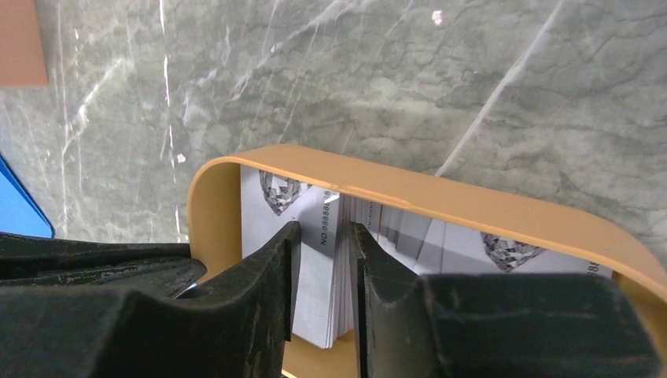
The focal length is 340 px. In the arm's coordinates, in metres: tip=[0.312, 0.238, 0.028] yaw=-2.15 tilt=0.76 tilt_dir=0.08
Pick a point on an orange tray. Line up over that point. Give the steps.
Orange tray: pixel (547, 224)
Spot straight below the gripper: (326, 230)
Offset right in the image: about 0.081 m
Offset up in the image: about 0.021 m
Image right, in the arm's axes = (cos(yaw), sin(yaw)) = (cos(-2.15), sin(-2.15)) = (-0.547, -0.837)
Image up, in the arm's axes = (-sin(yaw), cos(yaw)) = (0.837, -0.547)
Move = offset right * image right + offset up * image up = 0.081 * (-0.547, -0.837) + 0.021 * (0.837, -0.547) = (-0.027, -0.079) m
Target = tip + move = (0.312, 0.238) + (-0.027, -0.079) = (0.285, 0.159) m
Length of the move = sqrt((-0.027)^2 + (-0.079)^2) = 0.083 m
Already lined up (within 0.02 m)? 0.083 >= 0.02, so no
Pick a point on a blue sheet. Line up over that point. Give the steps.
Blue sheet: pixel (23, 220)
Spot straight below the gripper: (326, 230)
Offset right in the image: about -0.434 m
Offset up in the image: about -0.091 m, ignoring height (the point only appears above the landing spot because of the viewpoint)
Image right, in the arm's axes = (cos(yaw), sin(yaw)) = (cos(-2.15), sin(-2.15)) = (-0.547, -0.837)
Image up, in the arm's axes = (-sin(yaw), cos(yaw)) = (0.837, -0.547)
Move = offset right * image right + offset up * image up = -0.434 * (-0.547, -0.837) + (-0.091) * (0.837, -0.547) = (0.161, 0.413) m
Target = tip + move = (0.312, 0.238) + (0.161, 0.413) = (0.473, 0.651) m
Length of the move = sqrt(0.161^2 + 0.413^2) = 0.443 m
Already lined up (within 0.02 m)? 0.443 >= 0.02, so no
